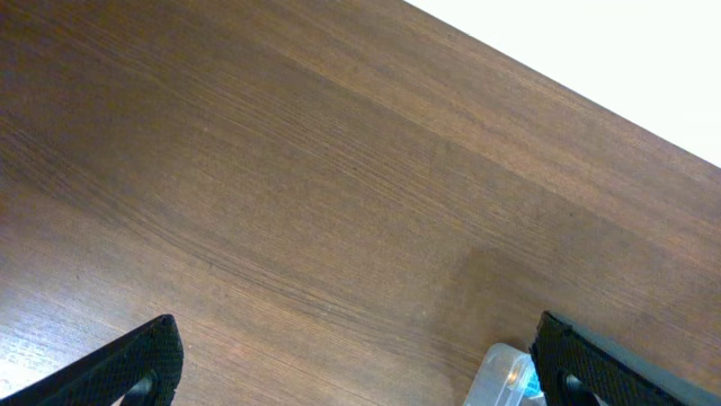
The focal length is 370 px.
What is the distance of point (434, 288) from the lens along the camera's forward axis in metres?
0.456

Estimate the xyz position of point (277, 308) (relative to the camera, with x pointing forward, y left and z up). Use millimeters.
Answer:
(431, 99, -122)

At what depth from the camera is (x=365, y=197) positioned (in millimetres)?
458

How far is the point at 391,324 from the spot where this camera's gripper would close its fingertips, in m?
0.369

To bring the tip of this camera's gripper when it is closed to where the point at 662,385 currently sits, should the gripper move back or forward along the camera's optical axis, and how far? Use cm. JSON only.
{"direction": "back", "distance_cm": 3.6}

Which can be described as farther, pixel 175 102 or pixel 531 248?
pixel 531 248

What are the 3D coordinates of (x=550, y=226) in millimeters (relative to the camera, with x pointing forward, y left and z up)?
(484, -250, -29)

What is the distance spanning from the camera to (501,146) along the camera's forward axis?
48.8 centimetres

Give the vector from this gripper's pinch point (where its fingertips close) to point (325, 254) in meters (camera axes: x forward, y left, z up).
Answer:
(0.349, 0.044, -0.027)

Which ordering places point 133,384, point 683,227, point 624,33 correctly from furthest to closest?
point 683,227 > point 624,33 > point 133,384

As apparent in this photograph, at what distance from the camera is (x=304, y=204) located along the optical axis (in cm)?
44.8

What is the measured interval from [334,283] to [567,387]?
37.2 centimetres

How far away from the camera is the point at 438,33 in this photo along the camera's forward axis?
49.5cm

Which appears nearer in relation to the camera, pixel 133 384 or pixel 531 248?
pixel 133 384

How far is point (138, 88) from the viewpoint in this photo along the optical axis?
43.9 centimetres

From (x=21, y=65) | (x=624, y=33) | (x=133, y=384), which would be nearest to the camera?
(x=133, y=384)

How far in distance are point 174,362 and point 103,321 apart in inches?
16.02

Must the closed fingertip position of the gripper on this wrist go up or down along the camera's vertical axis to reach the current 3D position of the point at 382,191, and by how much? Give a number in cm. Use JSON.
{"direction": "up", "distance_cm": 5.0}

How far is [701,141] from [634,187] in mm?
106

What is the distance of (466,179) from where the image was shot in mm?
477

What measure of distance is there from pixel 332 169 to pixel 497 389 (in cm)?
31.2

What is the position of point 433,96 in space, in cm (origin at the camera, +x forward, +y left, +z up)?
(48.4, -9.4, 14.3)

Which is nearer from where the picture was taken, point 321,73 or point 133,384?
point 133,384

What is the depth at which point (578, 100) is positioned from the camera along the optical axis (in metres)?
0.510

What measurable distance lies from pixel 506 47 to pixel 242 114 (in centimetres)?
36.3

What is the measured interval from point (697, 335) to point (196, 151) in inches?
27.61

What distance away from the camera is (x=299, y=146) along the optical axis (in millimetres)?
455
